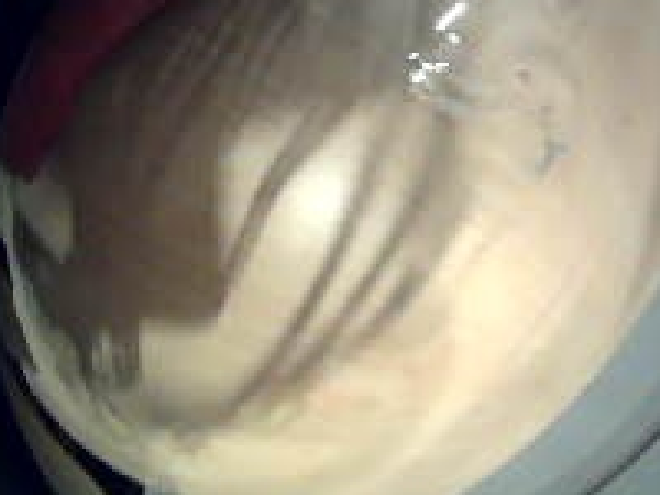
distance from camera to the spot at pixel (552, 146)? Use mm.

It's roughly 52 millimeters from the lens.

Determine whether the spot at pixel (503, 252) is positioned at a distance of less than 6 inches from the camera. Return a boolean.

true

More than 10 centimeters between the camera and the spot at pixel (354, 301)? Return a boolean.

false

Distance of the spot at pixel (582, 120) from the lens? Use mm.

Around 47 millimeters.

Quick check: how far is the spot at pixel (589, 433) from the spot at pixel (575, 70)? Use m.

Approximately 0.797 meters.

